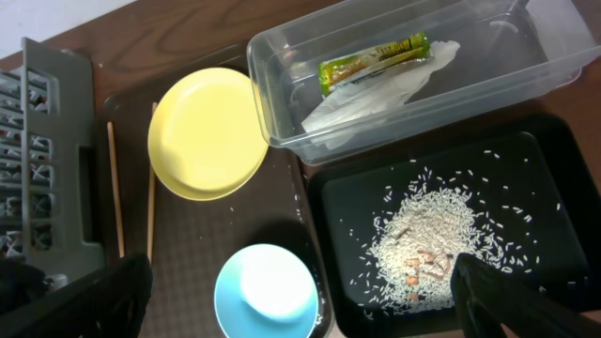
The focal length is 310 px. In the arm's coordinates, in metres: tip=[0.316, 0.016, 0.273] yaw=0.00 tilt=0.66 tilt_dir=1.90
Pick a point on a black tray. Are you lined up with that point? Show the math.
Black tray: at (535, 139)
Where the gripper would land if lowered straight down: (357, 241)
Error right in the picture ≈ 0.197 m
Error up in the picture ≈ 0.112 m
Picture right, in the arm's axes = (cos(yaw), sin(yaw)) = (cos(0.00), sin(0.00)) = (1.000, 0.000)
Picture up, in the arm's axes = (-sin(yaw), cos(yaw)) = (0.000, 1.000)
Move = error right · picture right + error up · picture up = 0.197 · (1.000, 0.000) + 0.112 · (0.000, 1.000) = (0.197, 0.112) m
New position = tip + move = (0.316, 0.016) + (0.197, 0.112) = (0.513, 0.128) m
Length of the move = √(0.197² + 0.112²) = 0.227 m
Lined up (within 0.02 m)? 0.227 ≥ 0.02, so no
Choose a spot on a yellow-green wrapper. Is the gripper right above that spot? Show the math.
Yellow-green wrapper: at (380, 56)
Where the gripper would land if lowered straight down: (357, 241)
Error right in the picture ≈ 0.037 m
Error up in the picture ≈ 0.216 m
Picture right, in the arm's axes = (cos(yaw), sin(yaw)) = (cos(0.00), sin(0.00)) = (1.000, 0.000)
Picture up, in the arm's axes = (-sin(yaw), cos(yaw)) = (0.000, 1.000)
Move = error right · picture right + error up · picture up = 0.037 · (1.000, 0.000) + 0.216 · (0.000, 1.000) = (0.037, 0.216) m
New position = tip + move = (0.316, 0.016) + (0.037, 0.216) = (0.353, 0.232) m
Length of the move = √(0.037² + 0.216²) = 0.219 m
Lined up (within 0.02 m)? 0.219 ≥ 0.02, so no
